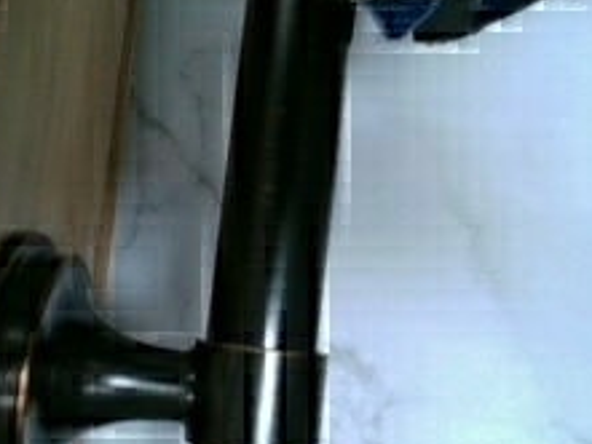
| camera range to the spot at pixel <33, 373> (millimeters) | 114 |
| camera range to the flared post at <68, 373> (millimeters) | 120 |
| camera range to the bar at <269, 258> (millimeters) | 125 |
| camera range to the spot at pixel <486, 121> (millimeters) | 229 |
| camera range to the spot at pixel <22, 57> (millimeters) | 122 |
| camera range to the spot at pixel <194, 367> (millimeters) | 126 |
